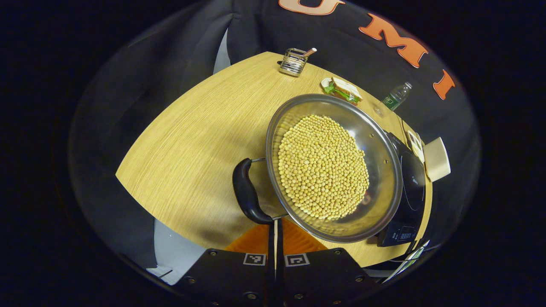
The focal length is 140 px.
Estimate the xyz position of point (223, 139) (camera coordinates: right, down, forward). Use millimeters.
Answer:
(-88, -34, 230)

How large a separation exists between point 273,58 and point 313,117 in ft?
1.468

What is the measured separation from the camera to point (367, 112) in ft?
1.288

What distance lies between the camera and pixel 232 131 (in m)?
0.241

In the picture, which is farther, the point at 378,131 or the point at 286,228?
the point at 378,131

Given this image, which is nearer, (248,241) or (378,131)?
(248,241)

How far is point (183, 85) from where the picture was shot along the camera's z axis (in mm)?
511

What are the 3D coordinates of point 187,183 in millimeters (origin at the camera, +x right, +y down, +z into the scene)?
(-133, 50, 180)

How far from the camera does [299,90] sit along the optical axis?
1.150 feet

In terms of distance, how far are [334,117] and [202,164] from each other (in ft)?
0.849

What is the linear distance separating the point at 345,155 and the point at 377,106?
42.4 centimetres

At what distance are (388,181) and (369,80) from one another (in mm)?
682

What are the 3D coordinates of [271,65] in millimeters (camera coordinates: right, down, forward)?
(-4, -380, 404)

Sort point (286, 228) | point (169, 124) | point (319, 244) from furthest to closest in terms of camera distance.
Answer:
1. point (169, 124)
2. point (286, 228)
3. point (319, 244)

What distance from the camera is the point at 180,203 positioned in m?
0.163

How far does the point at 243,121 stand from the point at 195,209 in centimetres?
19.9

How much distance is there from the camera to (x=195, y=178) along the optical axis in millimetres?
188

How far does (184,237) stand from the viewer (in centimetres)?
13.8

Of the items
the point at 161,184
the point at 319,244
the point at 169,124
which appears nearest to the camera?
the point at 319,244

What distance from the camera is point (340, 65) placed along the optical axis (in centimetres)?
51.9

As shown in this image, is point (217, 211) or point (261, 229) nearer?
point (261, 229)

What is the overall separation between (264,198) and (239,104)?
229mm

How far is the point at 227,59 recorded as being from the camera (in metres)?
0.590
